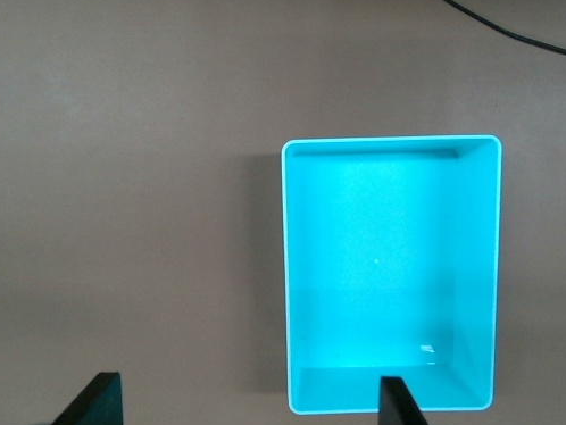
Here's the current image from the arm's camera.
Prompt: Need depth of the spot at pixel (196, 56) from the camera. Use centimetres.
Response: About 56.5 cm from the camera.

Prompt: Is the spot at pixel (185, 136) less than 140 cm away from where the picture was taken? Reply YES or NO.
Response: YES

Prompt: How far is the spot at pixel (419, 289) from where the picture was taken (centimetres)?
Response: Estimated at 59.3 cm.

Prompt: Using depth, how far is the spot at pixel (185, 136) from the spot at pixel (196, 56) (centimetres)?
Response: About 10.3 cm apart.

